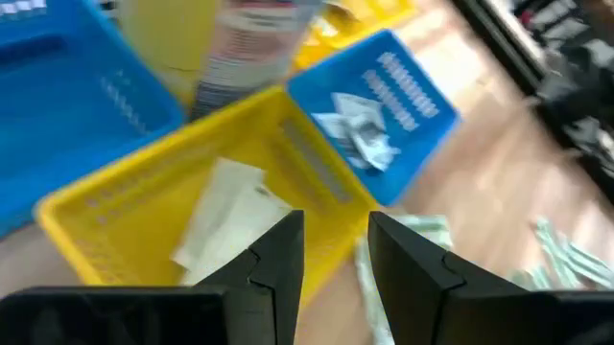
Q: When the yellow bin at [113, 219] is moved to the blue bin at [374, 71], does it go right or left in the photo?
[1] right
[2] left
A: 1
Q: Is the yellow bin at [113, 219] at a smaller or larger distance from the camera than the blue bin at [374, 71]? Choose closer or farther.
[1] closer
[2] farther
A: 1
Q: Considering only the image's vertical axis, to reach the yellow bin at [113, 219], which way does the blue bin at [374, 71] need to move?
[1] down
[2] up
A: 1
